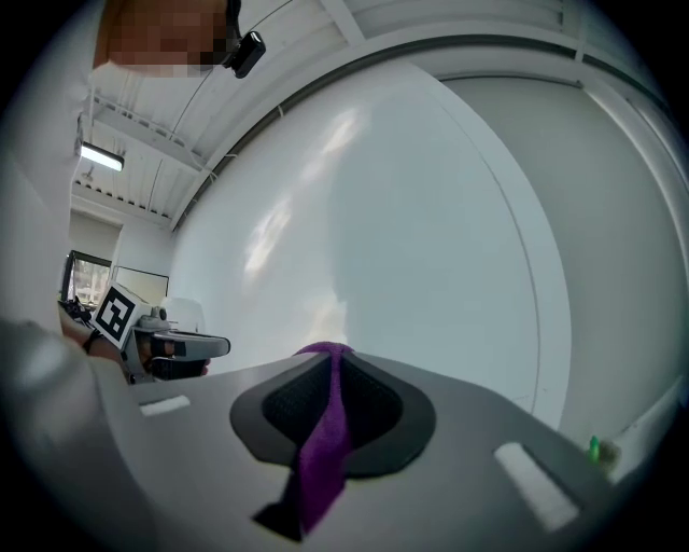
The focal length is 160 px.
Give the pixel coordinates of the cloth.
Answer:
(324, 436)

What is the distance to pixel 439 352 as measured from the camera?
0.295 m

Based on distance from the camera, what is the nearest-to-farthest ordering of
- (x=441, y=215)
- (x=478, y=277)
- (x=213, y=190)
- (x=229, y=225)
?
(x=478, y=277) → (x=441, y=215) → (x=229, y=225) → (x=213, y=190)

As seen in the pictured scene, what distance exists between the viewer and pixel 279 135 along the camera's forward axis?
0.920m

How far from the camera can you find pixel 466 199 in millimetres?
323

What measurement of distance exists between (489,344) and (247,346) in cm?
78.9

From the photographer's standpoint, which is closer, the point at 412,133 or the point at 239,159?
the point at 412,133

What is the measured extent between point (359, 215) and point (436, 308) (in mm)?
322

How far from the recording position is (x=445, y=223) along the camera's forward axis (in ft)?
1.120

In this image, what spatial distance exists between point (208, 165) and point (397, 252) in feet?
7.275

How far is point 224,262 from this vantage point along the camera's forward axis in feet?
2.710

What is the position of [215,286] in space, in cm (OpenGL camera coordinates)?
(-77.4, -8.1, -83.1)

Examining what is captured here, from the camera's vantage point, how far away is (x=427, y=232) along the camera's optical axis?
35.7 cm

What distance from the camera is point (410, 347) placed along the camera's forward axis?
32.5 cm

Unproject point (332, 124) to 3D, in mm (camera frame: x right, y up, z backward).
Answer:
(-60, 741, -644)

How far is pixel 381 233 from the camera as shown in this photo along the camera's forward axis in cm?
41.3

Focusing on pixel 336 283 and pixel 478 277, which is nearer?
pixel 478 277

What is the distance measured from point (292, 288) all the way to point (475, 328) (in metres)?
0.508
